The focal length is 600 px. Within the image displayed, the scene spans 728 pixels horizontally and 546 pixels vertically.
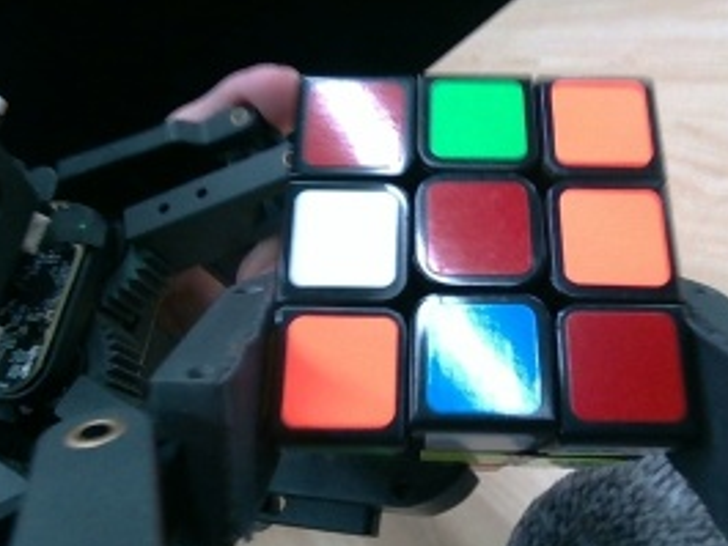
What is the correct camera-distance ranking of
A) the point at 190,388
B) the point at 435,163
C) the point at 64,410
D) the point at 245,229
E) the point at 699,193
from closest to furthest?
the point at 190,388 < the point at 435,163 < the point at 64,410 < the point at 245,229 < the point at 699,193

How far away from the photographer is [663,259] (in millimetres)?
81

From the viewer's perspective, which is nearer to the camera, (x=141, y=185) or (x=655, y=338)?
(x=655, y=338)

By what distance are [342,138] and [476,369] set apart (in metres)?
0.040

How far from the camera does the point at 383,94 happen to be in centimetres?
9.3

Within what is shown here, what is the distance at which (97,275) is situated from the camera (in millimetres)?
144

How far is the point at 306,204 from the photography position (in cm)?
8.9

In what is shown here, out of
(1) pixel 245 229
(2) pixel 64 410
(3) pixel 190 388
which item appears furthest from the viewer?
(1) pixel 245 229

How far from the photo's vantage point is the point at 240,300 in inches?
3.51

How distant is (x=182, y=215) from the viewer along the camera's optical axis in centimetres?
14.6

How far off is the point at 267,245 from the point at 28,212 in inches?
2.12

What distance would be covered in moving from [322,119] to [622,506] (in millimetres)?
135

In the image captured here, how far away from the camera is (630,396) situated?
75 millimetres

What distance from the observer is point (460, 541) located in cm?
20.6

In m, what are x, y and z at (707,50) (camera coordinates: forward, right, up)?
(0.340, 0.205, 0.133)

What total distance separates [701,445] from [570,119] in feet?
0.164

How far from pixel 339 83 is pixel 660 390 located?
66 mm

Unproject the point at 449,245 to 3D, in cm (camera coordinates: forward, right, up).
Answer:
(8.4, 1.2, 0.4)

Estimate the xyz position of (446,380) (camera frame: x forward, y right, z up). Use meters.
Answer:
(0.077, 0.011, -0.014)

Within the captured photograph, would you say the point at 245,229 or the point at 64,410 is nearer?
the point at 64,410

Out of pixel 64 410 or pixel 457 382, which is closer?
pixel 457 382

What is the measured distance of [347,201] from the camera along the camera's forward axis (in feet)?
0.289

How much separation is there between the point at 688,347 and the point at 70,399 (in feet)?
0.399
